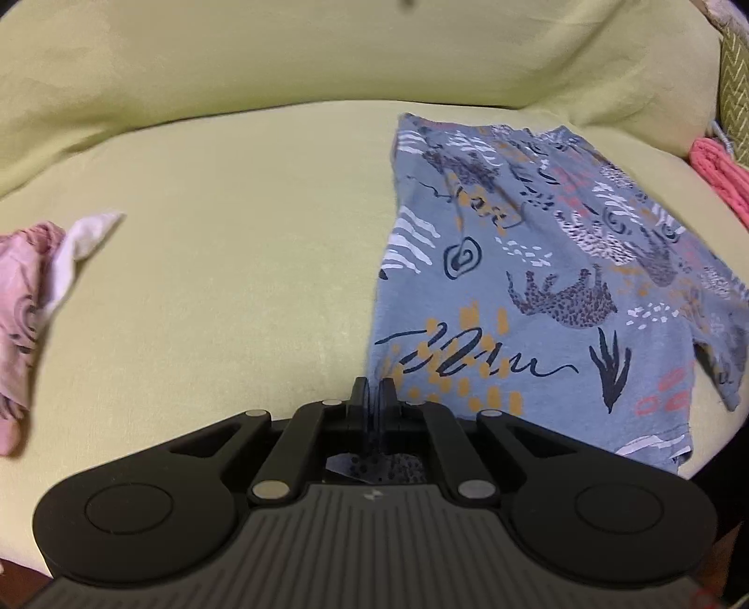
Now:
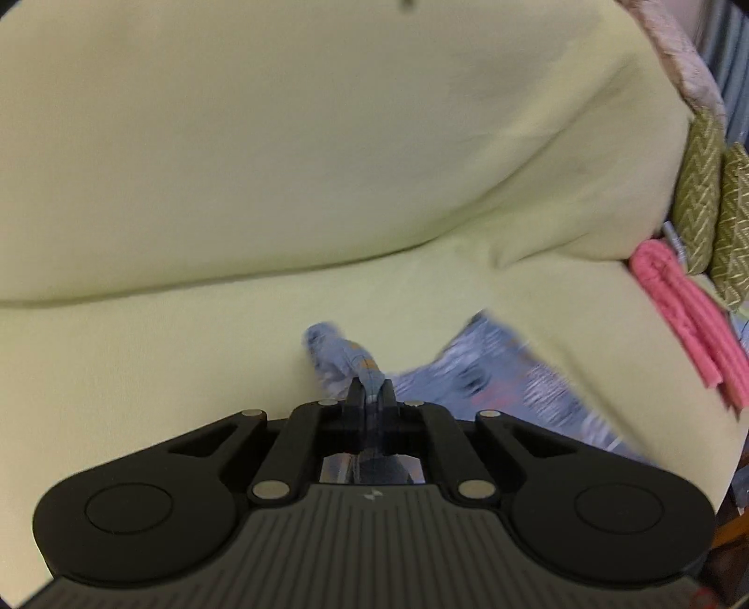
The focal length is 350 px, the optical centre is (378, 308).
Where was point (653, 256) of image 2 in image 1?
[708, 150]
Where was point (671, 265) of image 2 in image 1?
[722, 156]
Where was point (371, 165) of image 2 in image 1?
[476, 33]
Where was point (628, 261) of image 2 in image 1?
[688, 154]
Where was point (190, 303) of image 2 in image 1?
[354, 109]
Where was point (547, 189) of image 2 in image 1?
[602, 71]
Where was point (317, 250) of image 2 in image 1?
[443, 89]
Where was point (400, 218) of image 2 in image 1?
[498, 73]
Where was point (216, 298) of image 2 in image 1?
[373, 108]
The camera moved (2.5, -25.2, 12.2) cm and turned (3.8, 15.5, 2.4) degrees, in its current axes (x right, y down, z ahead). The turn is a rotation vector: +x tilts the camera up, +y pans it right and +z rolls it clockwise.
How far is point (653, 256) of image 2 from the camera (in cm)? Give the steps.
Match in image 1: (708, 150)
Lens distortion: too large to triangulate
Depth ≈ 55.9 cm
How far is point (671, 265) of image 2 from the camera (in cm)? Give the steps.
Match in image 1: (722, 156)
Lens distortion: too large to triangulate
Depth ≈ 52.2 cm
